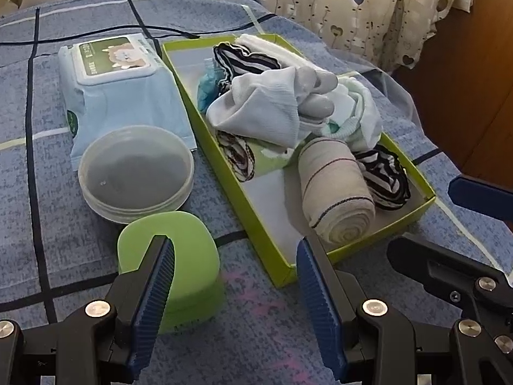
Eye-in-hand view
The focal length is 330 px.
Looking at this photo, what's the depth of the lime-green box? roughly 9.7 inches
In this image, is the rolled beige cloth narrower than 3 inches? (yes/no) yes
